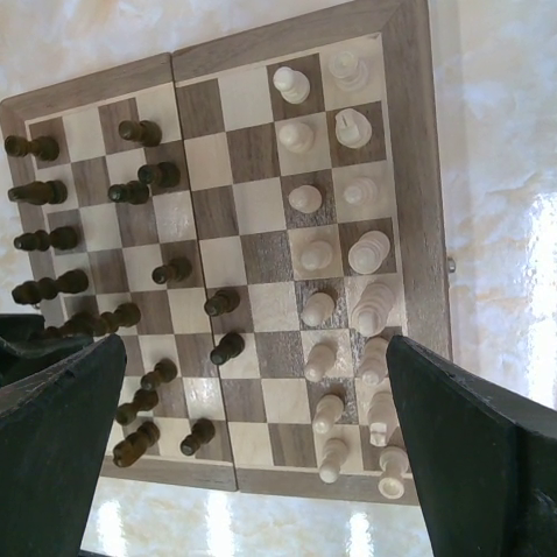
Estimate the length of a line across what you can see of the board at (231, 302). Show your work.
True size ≈ 28.7 cm
Opposite edges: (212, 42), (246, 491)
Size in the image = √((246 - 212)² + (491 - 42)²) = 450 px
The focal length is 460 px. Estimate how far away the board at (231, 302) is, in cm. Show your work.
Distance from the camera = focal length × true size / size in the image = 460 × 28.7 / 450 = 29.3 cm
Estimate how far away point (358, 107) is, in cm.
24.3
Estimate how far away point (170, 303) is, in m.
0.304
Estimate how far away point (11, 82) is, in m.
0.342
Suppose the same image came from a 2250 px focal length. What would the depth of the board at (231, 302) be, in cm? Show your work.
Distance from the camera = focal length × true size / size in the image = 2250 × 28.7 / 450 = 143.5 cm
